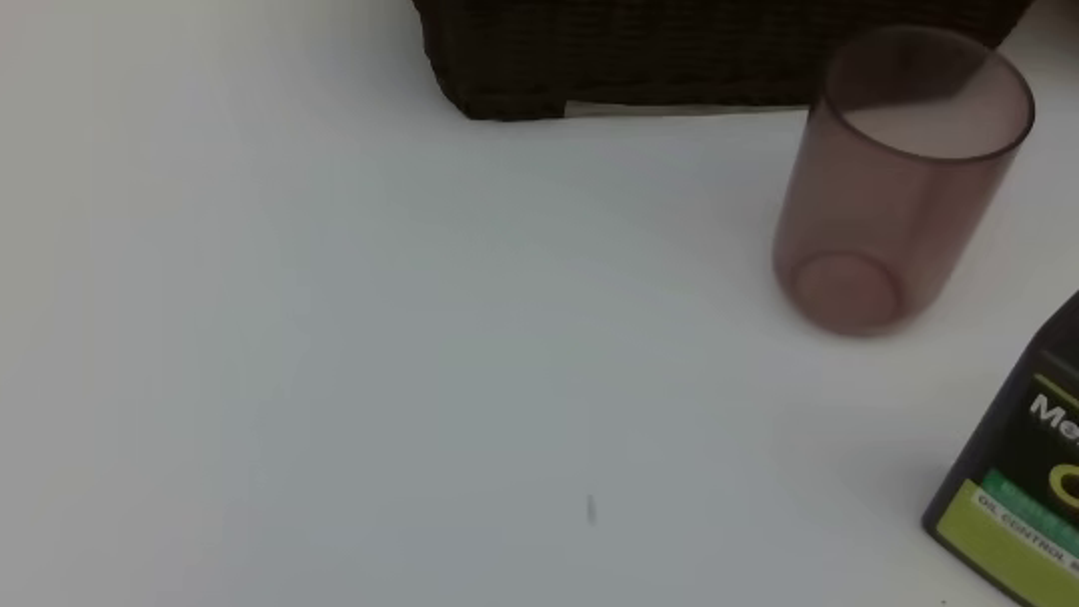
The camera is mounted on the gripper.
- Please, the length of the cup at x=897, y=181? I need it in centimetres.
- Best guess, 11.5 cm.
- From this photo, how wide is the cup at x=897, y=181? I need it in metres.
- Best guess: 0.067 m.
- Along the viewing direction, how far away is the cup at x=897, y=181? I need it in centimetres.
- Close to 41.1 cm.
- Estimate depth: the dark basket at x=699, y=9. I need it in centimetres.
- Looks like 50.5 cm.
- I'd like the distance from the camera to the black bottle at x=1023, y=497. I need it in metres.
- Its depth is about 0.373 m.
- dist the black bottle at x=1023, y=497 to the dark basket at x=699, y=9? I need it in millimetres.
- Looks like 239 mm.
